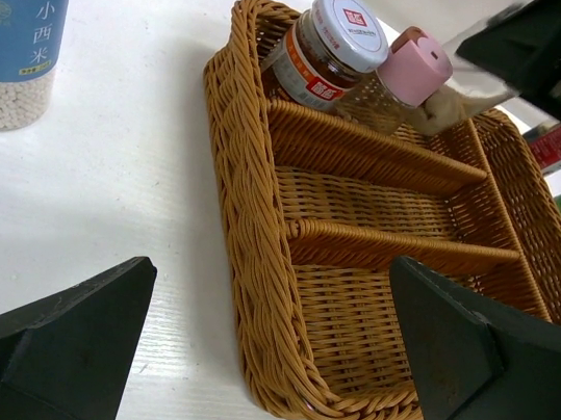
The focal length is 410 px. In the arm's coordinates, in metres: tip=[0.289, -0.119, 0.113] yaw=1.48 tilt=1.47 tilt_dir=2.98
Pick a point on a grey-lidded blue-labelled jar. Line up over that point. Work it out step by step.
Grey-lidded blue-labelled jar: at (11, 6)
Spot straight below the gripper: (170, 333)
Gap right in the picture ≈ -0.109 m
Gap up in the picture ≈ 0.087 m
Picture right, in the arm's axes = (cos(yaw), sin(yaw)) = (cos(1.48), sin(1.48)) = (0.091, 0.996)
Picture up, in the arm's axes = (-sin(yaw), cos(yaw)) = (-0.996, 0.091)
Move = gap right × picture right + gap up × picture up = -0.109 × (0.091, 0.996) + 0.087 × (-0.996, 0.091) = (-0.097, -0.101) m
Target = tip + move = (0.289, -0.119) + (-0.097, -0.101) = (0.192, -0.220) m
Length of the move = √((-0.097)² + (-0.101)²) = 0.140 m
Lined up before moving (within 0.02 m)? 0.140 ≥ 0.02, so no
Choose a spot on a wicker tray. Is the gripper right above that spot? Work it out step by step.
Wicker tray: at (326, 199)
Spot straight below the gripper: (170, 333)
Gap right in the picture ≈ 0.106 m
Gap up in the picture ≈ 0.124 m
Picture right, in the arm's axes = (cos(yaw), sin(yaw)) = (cos(1.48), sin(1.48)) = (0.091, 0.996)
Picture up, in the arm's axes = (-sin(yaw), cos(yaw)) = (-0.996, 0.091)
Move = gap right × picture right + gap up × picture up = 0.106 × (0.091, 0.996) + 0.124 × (-0.996, 0.091) = (-0.114, 0.117) m
Target = tip + move = (0.289, -0.119) + (-0.114, 0.117) = (0.175, -0.002) m
Length of the move = √((-0.114)² + 0.117²) = 0.163 m
Lined up (within 0.02 m)? 0.163 ≥ 0.02, so no
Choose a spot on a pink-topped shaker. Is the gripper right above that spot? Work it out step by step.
Pink-topped shaker: at (416, 69)
Spot straight below the gripper: (170, 333)
Gap right in the picture ≈ 0.106 m
Gap up in the picture ≈ 0.172 m
Picture right, in the arm's axes = (cos(yaw), sin(yaw)) = (cos(1.48), sin(1.48)) = (0.091, 0.996)
Picture up, in the arm's axes = (-sin(yaw), cos(yaw)) = (-0.996, 0.091)
Move = gap right × picture right + gap up × picture up = 0.106 × (0.091, 0.996) + 0.172 × (-0.996, 0.091) = (-0.162, 0.121) m
Target = tip + move = (0.289, -0.119) + (-0.162, 0.121) = (0.127, 0.002) m
Length of the move = √((-0.162)² + 0.121²) = 0.202 m
Lined up (within 0.02 m)? 0.202 ≥ 0.02, so no
